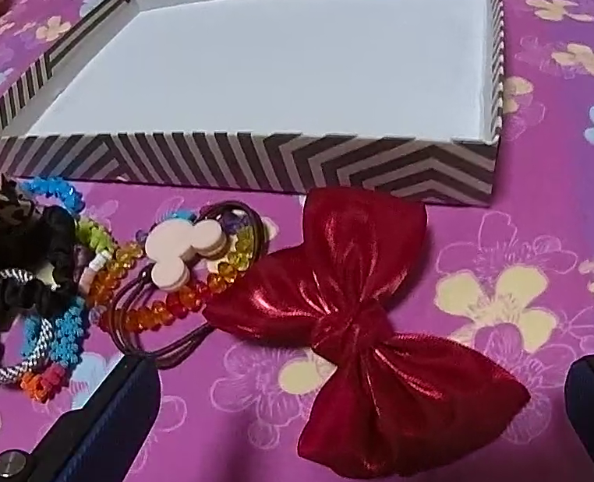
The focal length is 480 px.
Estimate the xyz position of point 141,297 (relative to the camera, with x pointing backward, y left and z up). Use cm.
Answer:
(-20.3, 6.8, -2.5)

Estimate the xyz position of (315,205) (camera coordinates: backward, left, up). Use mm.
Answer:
(-179, -7, 13)

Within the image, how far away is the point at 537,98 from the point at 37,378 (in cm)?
28.1

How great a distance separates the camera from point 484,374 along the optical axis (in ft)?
0.448

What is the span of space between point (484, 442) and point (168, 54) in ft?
1.089

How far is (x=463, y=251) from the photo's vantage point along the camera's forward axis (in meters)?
0.182

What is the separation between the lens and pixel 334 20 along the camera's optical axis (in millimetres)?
317

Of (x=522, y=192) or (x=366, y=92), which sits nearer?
(x=522, y=192)

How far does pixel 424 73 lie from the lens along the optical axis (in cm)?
25.8

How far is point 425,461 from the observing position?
13.3 cm

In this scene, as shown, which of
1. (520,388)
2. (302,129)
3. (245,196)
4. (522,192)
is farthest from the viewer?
(302,129)

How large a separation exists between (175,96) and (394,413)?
0.807 ft

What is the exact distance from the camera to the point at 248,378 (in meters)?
0.171

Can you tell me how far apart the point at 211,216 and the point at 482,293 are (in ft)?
0.394

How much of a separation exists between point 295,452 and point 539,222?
0.434 feet

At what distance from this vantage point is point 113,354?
18.9cm

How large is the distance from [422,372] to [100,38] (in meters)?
0.392

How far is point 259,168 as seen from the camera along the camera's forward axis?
209mm

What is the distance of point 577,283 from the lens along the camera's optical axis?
0.160 meters

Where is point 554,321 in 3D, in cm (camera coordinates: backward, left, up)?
(-15.4, -9.2, -3.0)

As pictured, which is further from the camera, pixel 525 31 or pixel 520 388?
pixel 525 31

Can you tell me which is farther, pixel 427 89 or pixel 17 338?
pixel 427 89

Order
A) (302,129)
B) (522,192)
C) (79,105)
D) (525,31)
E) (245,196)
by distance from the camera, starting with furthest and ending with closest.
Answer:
1. (79,105)
2. (525,31)
3. (302,129)
4. (245,196)
5. (522,192)
